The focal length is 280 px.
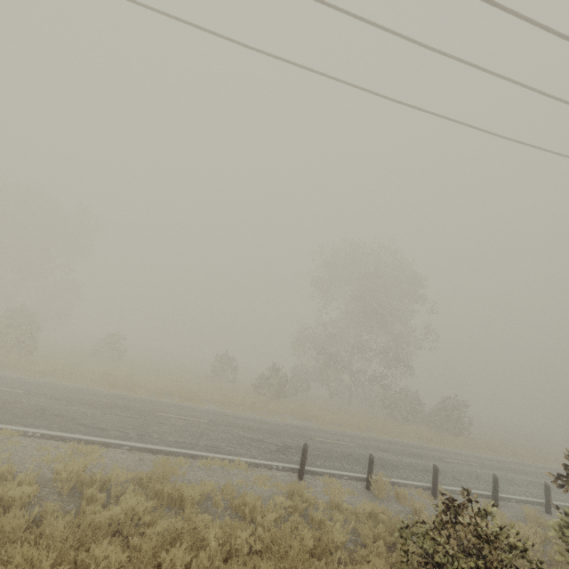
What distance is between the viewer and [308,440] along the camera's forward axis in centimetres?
1318

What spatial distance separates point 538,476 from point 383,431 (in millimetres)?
8484

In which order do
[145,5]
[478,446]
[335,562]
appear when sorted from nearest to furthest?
[335,562] < [145,5] < [478,446]

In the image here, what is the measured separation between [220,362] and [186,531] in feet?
77.7

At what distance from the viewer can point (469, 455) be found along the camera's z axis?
17875 mm

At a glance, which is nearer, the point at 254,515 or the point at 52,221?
the point at 254,515

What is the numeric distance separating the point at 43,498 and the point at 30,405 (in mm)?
6012

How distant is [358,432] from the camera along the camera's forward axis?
18.8 metres

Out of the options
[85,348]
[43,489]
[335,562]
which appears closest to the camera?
[335,562]

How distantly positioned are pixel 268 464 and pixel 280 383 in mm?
16610

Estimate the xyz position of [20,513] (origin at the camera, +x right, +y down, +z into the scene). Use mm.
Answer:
(-4587, 3970, 4934)

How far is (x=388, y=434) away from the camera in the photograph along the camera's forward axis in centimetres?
2072

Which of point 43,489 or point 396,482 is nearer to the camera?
point 43,489

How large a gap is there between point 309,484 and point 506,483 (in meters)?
10.8

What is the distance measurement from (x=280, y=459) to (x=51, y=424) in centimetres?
756

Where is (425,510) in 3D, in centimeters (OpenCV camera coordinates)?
(442, 710, 892)

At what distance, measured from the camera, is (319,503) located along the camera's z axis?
7.82 m

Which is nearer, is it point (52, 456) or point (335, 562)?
point (335, 562)

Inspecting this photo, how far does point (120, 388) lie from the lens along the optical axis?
17.0 metres

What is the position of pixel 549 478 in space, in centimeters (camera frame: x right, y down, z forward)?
(1479, 1082, 1585)

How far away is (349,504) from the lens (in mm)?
8258

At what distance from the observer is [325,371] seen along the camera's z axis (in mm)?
27750
